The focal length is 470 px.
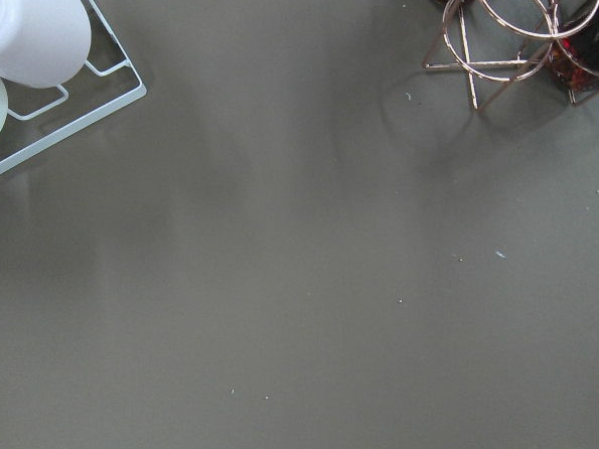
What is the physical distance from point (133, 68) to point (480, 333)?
36.3 centimetres

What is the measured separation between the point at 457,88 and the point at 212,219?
244 millimetres

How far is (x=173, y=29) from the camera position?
418mm

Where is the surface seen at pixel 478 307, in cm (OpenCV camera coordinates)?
(14.7, 6.8, 38.4)

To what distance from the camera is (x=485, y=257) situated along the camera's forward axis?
1.287ft

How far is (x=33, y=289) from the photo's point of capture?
0.375m

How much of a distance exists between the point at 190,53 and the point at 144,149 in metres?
0.095

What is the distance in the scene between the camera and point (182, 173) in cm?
39.6

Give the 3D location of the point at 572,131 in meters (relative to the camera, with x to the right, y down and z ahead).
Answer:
(0.241, -0.082, 0.415)

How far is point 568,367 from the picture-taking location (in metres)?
0.378

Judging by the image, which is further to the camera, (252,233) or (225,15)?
(225,15)

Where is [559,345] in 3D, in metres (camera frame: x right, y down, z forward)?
(0.212, 0.099, 0.381)

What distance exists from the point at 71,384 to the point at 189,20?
1.056ft

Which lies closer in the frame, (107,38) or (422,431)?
(422,431)

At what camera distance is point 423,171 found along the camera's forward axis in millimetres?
403

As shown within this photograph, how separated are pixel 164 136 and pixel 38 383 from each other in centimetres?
22.1

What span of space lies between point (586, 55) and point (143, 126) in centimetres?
36.3

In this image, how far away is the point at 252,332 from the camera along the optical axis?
37.5 cm

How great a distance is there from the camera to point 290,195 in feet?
1.298

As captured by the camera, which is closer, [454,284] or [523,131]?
[454,284]

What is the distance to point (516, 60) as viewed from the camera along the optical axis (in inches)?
16.52
